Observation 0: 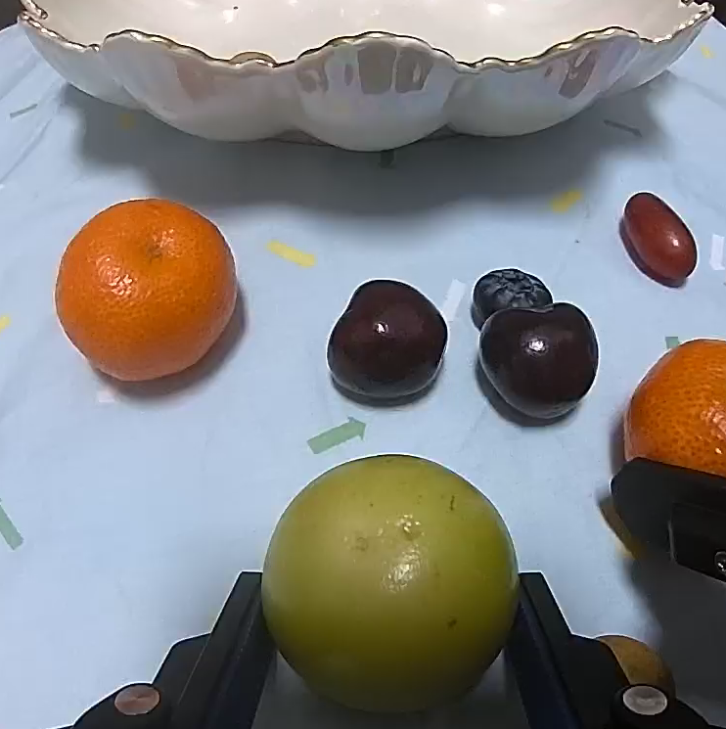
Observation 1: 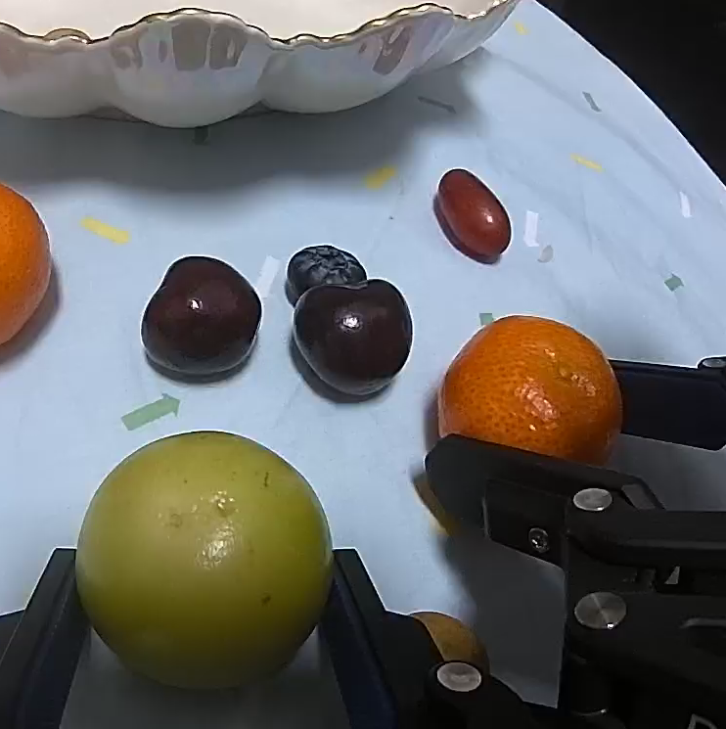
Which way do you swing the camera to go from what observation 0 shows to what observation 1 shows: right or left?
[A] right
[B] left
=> [A] right
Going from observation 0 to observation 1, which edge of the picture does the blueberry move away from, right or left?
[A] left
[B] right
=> [B] right
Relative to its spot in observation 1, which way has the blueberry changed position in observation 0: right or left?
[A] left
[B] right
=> [B] right
